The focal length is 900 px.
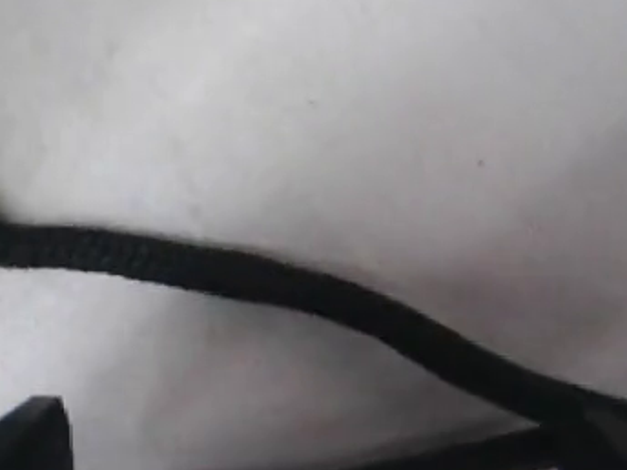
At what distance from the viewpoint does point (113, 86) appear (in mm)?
141

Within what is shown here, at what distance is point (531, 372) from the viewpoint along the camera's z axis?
141mm

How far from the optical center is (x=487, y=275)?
140 millimetres

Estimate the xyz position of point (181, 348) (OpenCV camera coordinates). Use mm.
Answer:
(-21, 19, 145)

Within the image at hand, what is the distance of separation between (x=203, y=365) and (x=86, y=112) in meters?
0.045

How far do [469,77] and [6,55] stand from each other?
7.2cm

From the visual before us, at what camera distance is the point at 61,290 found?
14.5cm

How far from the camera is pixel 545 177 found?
0.452 ft

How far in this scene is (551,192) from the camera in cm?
13.8

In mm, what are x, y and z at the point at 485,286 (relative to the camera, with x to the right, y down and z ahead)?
(27, 8, 140)

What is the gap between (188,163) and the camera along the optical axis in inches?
5.56

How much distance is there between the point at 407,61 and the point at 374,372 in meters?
0.049

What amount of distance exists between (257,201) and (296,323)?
0.80 inches

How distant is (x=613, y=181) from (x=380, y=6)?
44mm

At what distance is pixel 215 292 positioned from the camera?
14.1cm

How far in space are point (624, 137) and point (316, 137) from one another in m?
0.046

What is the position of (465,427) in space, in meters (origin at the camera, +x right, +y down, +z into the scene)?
(0.024, 0.031, 0.143)

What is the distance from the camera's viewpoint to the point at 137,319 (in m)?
0.145
